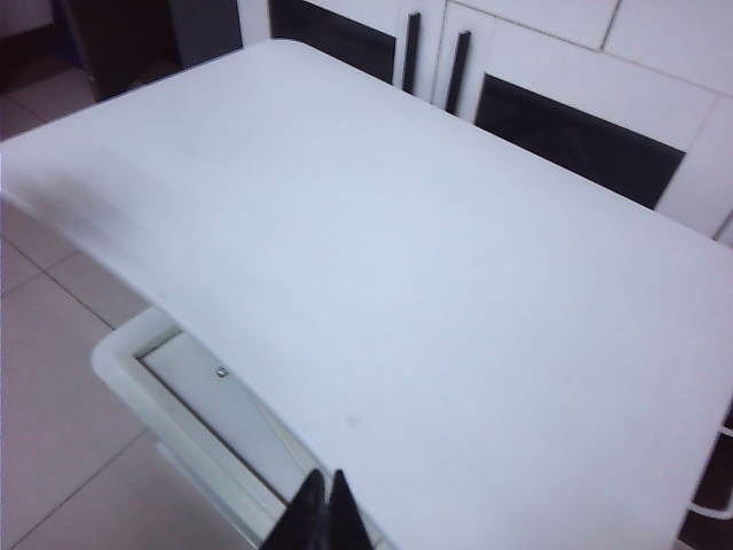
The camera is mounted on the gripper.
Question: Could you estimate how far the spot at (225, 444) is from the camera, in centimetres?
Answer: About 82.9 centimetres.

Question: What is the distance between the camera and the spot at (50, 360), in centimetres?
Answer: 128.6 centimetres from the camera.

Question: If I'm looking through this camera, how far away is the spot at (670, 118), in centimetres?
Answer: 56.4 centimetres or so.

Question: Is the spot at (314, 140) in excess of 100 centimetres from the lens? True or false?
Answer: False.

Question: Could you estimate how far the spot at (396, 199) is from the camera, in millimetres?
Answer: Approximately 559 millimetres.

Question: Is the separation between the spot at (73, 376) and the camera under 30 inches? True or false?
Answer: False.

